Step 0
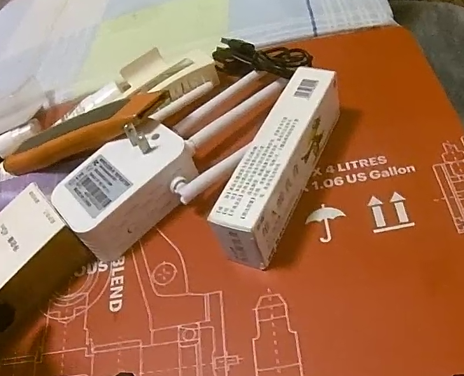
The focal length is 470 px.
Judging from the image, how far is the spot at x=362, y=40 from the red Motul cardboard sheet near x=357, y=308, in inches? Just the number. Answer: 9.4
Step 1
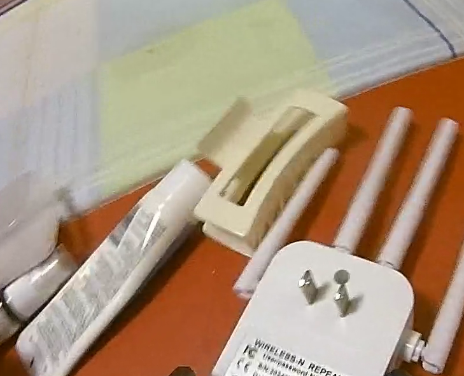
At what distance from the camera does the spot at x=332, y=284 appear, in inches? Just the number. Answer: 6.5
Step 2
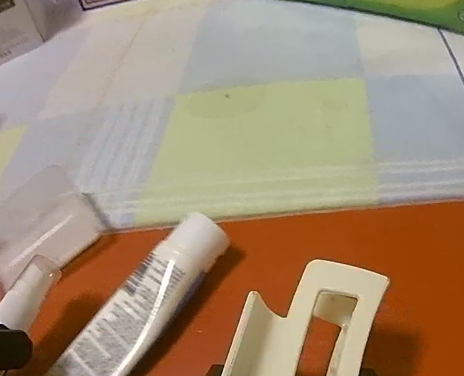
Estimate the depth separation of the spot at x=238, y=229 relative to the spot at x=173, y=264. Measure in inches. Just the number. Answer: 1.4
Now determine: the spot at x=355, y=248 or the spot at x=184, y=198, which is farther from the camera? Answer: spot at x=184, y=198
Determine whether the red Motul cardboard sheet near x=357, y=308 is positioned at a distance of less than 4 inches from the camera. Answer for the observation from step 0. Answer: No.
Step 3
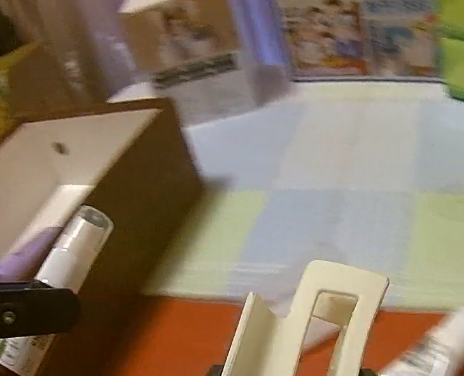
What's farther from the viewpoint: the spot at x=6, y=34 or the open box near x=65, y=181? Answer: spot at x=6, y=34
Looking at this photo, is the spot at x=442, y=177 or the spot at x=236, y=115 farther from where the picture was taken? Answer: spot at x=236, y=115
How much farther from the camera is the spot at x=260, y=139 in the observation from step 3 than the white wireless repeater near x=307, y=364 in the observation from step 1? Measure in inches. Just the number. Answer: 16.7
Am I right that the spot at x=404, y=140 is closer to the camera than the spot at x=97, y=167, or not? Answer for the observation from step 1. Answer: Yes.
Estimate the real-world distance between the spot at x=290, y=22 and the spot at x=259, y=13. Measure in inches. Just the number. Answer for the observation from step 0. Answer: 1.5
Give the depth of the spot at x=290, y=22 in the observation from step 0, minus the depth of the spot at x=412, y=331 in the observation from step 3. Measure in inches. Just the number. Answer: 3.7
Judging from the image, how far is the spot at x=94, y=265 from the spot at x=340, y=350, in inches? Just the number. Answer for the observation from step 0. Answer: 6.4
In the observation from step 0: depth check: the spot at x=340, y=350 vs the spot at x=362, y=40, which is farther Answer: spot at x=362, y=40
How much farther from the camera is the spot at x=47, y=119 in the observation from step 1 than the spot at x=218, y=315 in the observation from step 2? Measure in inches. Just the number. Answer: 4.2
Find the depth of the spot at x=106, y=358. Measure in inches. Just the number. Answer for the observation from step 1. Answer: 8.5
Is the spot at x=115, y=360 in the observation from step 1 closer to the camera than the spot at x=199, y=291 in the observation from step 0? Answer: Yes.
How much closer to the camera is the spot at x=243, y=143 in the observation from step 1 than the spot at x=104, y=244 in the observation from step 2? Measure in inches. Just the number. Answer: 2.5
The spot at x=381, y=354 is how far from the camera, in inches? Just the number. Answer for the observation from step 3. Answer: 12.1
